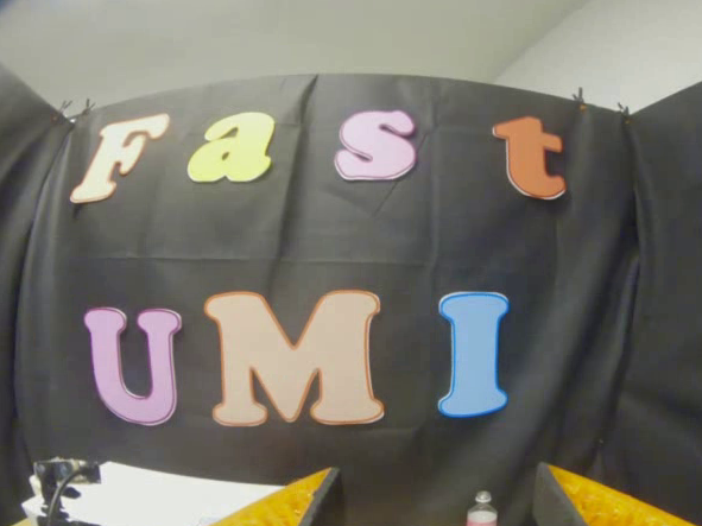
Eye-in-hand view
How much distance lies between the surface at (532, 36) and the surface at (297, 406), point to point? approximately 2.300 metres
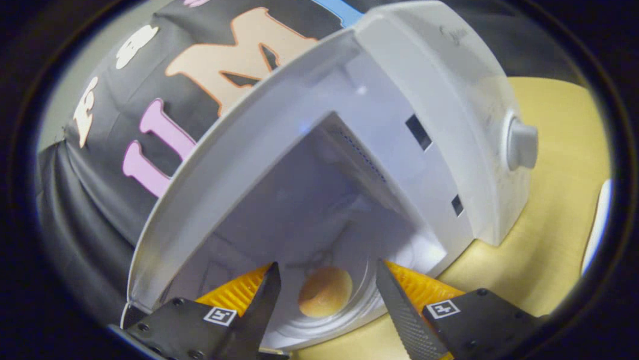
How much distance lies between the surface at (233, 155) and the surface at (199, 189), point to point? approximately 0.025 metres
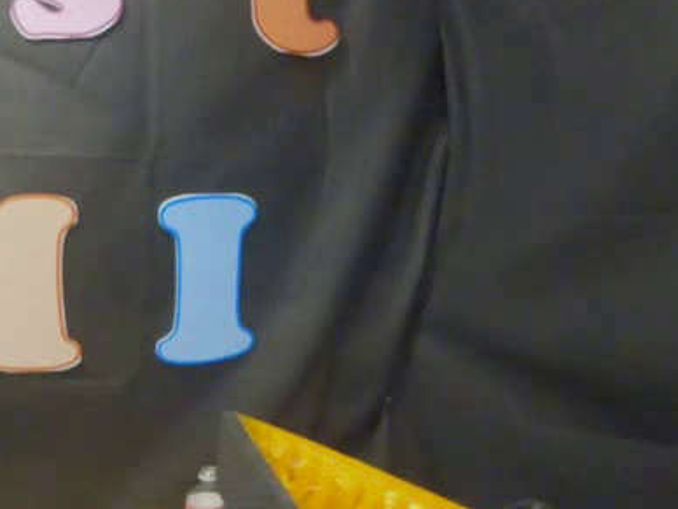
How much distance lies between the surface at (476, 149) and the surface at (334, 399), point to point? approximately 0.569 metres
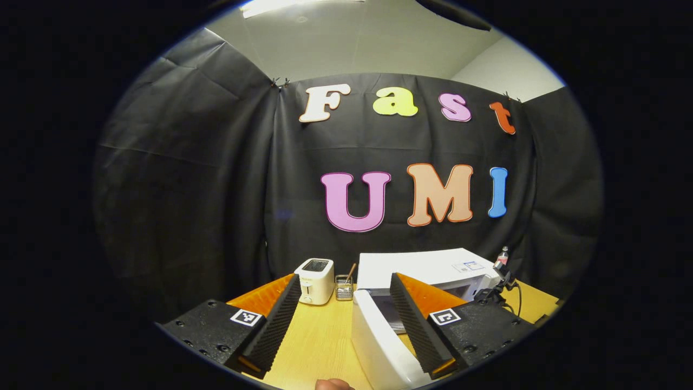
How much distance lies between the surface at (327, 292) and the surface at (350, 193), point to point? approximately 0.477 metres
